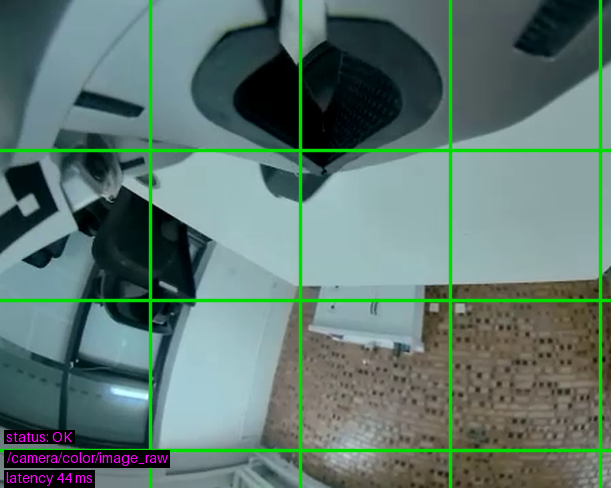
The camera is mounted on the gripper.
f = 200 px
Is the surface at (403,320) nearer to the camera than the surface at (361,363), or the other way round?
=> surface at (403,320)
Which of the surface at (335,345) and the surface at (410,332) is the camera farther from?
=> surface at (335,345)
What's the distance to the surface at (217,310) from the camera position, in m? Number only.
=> 2.01
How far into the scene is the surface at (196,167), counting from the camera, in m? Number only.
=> 0.28
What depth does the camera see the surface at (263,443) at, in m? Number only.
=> 1.91
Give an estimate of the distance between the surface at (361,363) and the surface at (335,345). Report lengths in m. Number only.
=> 0.37
